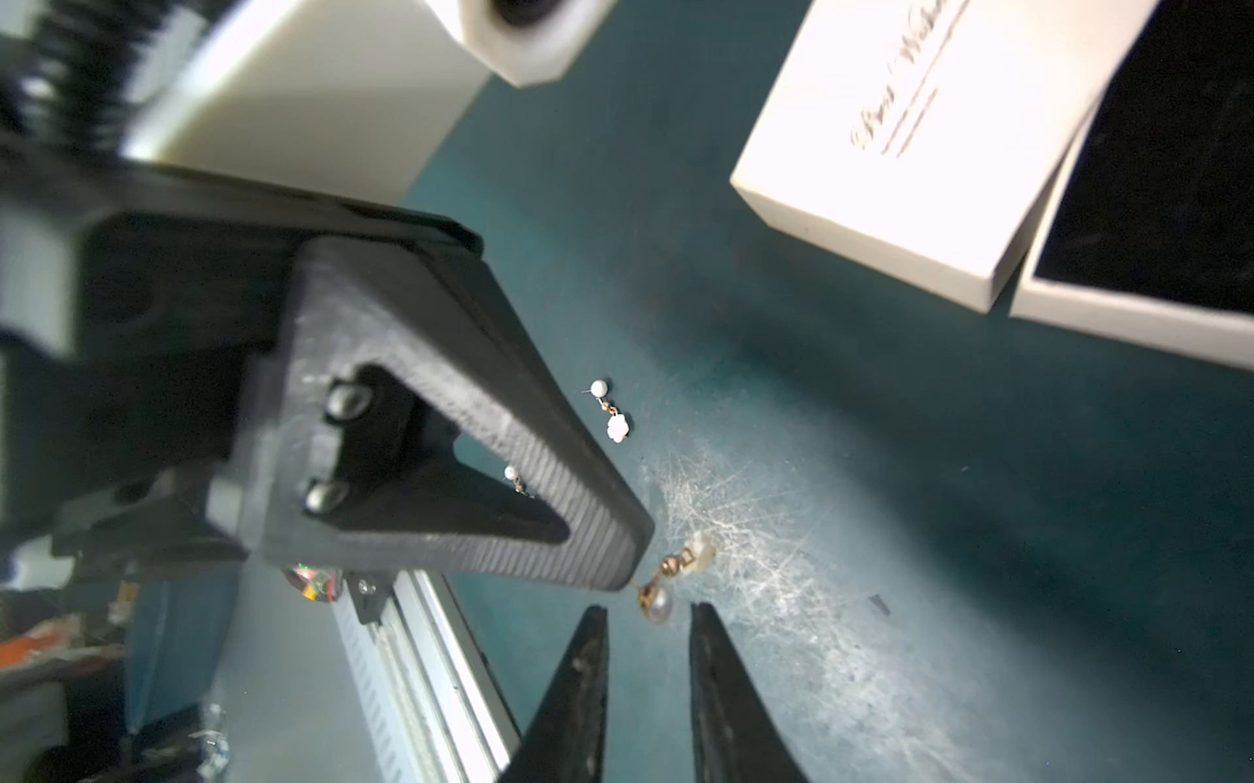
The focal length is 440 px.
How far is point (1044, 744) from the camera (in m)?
0.12
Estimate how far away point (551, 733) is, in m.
0.07
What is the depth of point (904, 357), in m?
0.14
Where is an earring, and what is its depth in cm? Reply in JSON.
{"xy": [616, 428], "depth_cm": 21.0}
